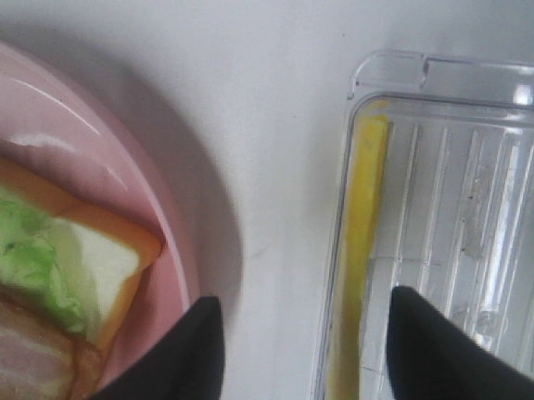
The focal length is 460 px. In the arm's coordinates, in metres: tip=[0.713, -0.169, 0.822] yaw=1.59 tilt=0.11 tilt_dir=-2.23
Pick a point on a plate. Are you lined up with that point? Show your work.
Plate: pixel (58, 131)
Spot straight below the gripper: (308, 228)
Gap right in the image ≈ -0.099 m
Gap up in the image ≈ 0.038 m
Image right, in the arm's axes = (cos(yaw), sin(yaw)) = (cos(1.59), sin(1.59)) = (-0.019, 1.000)
Image up, in the arm's axes = (-sin(yaw), cos(yaw)) = (-1.000, -0.019)
Move = gap right * image right + gap up * image up = -0.099 * (-0.019, 1.000) + 0.038 * (-1.000, -0.019) = (-0.036, -0.100) m
New position = tip + move = (0.713, -0.169) + (-0.036, -0.100) = (0.677, -0.269) m
Distance to move = sqrt((-0.036)^2 + (-0.100)^2) = 0.106 m
Lined up (within 0.02 m)? 0.106 >= 0.02, so no
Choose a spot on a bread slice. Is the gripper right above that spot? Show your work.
Bread slice: pixel (104, 250)
Spot straight below the gripper: (308, 228)
Gap right in the image ≈ -0.076 m
Gap up in the image ≈ -0.004 m
Image right, in the arm's axes = (cos(yaw), sin(yaw)) = (cos(1.59), sin(1.59)) = (-0.019, 1.000)
Image up, in the arm's axes = (-sin(yaw), cos(yaw)) = (-1.000, -0.019)
Move = gap right * image right + gap up * image up = -0.076 * (-0.019, 1.000) + (-0.004) * (-1.000, -0.019) = (0.005, -0.076) m
New position = tip + move = (0.713, -0.169) + (0.005, -0.076) = (0.718, -0.245) m
Distance to move = sqrt(0.005^2 + (-0.076)^2) = 0.076 m
Lined up (within 0.02 m)? 0.076 >= 0.02, so no
